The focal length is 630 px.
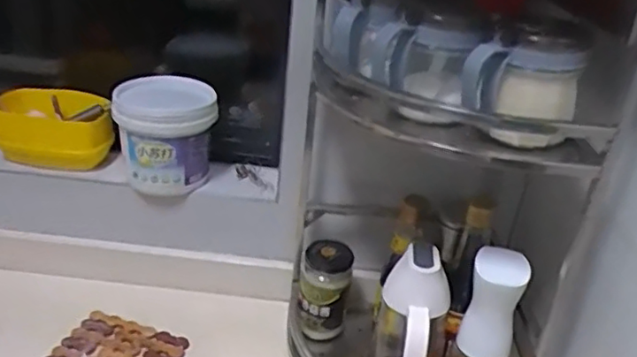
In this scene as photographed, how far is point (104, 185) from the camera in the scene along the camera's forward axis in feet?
2.619

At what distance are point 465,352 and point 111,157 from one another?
522 mm

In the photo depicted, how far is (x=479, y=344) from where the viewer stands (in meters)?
0.612

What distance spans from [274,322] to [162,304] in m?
0.159

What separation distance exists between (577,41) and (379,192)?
12.47 inches

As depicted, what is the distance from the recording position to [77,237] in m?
0.840

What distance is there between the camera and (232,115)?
3.065ft

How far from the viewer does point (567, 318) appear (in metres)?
0.579

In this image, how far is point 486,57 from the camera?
1.630ft

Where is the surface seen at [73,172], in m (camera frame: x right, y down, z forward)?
(-0.322, -0.008, 0.827)

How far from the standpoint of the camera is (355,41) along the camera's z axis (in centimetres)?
57.4

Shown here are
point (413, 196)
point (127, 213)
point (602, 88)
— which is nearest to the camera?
point (602, 88)

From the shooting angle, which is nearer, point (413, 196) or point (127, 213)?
point (413, 196)

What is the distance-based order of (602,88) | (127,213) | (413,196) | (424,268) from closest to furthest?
1. (602,88)
2. (424,268)
3. (413,196)
4. (127,213)

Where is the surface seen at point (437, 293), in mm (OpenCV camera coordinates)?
(113, 110, 597)

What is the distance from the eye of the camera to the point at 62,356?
0.727 metres

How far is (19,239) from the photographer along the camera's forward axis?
847 millimetres

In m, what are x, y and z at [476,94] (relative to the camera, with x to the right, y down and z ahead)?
(0.131, -0.069, 0.522)

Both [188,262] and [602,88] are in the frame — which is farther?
[188,262]

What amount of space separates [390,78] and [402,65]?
0.073 feet

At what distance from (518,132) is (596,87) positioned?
0.261 feet

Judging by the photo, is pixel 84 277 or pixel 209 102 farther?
pixel 84 277

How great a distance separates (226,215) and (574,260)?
456 mm
